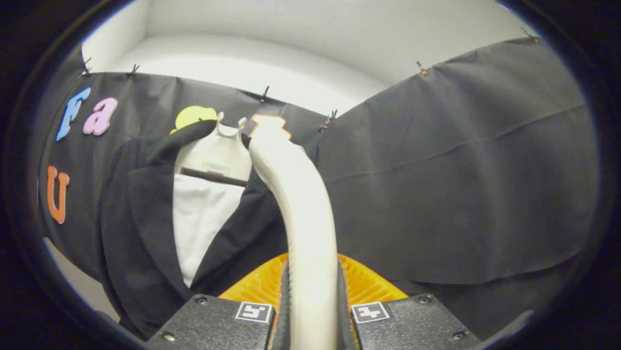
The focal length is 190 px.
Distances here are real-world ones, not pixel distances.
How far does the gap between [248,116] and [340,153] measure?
457mm

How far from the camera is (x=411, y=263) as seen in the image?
1.210 feet

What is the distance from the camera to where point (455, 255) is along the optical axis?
11.18 inches

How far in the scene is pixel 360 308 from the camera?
2.41 inches

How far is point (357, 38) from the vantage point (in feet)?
4.423

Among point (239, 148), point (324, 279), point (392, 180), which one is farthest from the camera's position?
point (392, 180)

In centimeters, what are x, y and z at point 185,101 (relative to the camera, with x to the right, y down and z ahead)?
(-56.8, -38.0, 66.7)

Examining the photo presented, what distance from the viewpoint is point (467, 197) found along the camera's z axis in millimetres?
302

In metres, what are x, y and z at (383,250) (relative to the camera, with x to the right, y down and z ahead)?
(0.192, 0.229, 0.447)

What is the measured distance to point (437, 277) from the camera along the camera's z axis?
0.984 ft

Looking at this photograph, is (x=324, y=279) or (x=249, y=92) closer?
(x=324, y=279)

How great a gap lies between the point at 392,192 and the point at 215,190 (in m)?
0.424

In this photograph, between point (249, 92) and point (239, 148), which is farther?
point (249, 92)

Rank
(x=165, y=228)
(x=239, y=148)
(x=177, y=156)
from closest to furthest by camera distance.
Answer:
(x=165, y=228) < (x=177, y=156) < (x=239, y=148)

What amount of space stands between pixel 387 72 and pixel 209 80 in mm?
1825

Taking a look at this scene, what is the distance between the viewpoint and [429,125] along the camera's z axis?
1.393 feet

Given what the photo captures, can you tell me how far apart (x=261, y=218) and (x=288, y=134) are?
0.671 metres

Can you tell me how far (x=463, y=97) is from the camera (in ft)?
1.088

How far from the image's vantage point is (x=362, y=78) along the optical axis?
1.782 metres

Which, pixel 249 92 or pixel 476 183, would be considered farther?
pixel 249 92

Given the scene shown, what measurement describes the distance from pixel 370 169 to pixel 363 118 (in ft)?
0.808

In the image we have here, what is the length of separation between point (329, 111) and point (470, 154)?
34.92 inches

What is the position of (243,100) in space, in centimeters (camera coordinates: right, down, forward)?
(-32.4, -40.6, 81.9)
